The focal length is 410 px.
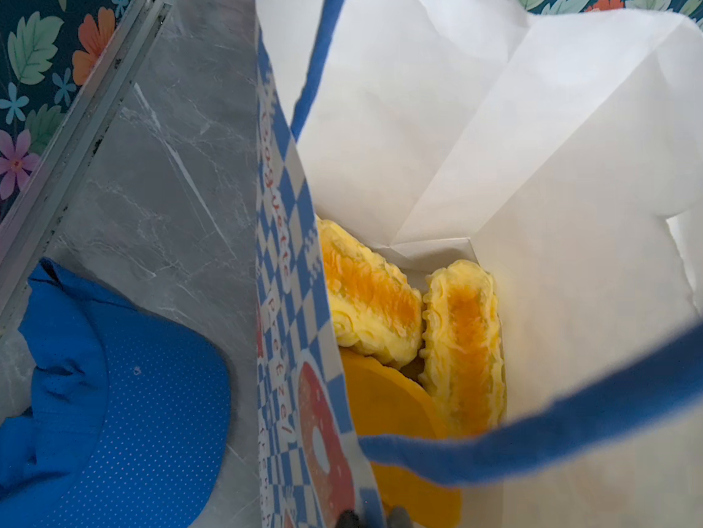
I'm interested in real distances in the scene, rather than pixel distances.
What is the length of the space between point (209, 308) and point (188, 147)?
163 mm

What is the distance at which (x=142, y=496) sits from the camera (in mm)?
293

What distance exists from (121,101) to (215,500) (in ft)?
1.228

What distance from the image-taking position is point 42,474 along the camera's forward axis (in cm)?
27.6

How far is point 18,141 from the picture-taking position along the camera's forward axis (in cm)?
42.7

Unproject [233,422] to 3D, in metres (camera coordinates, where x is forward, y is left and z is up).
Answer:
(0.338, 0.096, -0.123)

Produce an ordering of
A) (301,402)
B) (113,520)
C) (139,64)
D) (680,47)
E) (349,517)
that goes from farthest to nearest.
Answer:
1. (139,64)
2. (113,520)
3. (680,47)
4. (301,402)
5. (349,517)

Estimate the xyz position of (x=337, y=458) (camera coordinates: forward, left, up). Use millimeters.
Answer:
(91, 3, -41)

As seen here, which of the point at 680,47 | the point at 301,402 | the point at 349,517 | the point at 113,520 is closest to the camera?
the point at 349,517

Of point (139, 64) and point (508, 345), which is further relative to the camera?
point (139, 64)

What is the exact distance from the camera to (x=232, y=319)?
0.373 m

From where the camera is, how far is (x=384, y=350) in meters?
0.300

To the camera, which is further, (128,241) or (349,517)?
(128,241)

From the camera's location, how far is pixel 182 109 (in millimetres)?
455

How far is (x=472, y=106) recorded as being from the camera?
199 mm

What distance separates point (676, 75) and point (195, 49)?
0.473 meters

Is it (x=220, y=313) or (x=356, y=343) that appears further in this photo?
(x=220, y=313)

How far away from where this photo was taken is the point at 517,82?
0.185 m

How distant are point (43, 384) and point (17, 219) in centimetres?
20.2

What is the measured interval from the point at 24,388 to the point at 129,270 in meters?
0.113

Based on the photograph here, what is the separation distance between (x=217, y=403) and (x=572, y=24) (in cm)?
31.7

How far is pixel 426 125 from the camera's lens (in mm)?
216

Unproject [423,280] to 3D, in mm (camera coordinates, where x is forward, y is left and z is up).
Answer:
(359, -64, -15)
